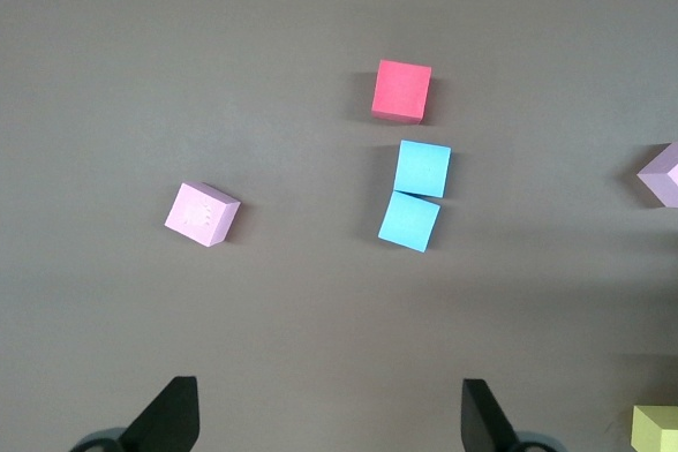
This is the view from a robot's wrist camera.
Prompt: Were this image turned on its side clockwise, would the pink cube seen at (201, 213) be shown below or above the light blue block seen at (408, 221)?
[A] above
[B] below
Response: A

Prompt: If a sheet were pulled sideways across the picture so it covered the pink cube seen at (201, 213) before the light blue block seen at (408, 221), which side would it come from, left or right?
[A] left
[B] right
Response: A

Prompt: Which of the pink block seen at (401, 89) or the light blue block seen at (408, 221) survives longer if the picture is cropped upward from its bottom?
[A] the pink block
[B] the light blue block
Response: A

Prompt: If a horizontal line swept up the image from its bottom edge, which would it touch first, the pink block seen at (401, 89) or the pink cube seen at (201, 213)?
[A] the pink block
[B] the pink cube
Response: B

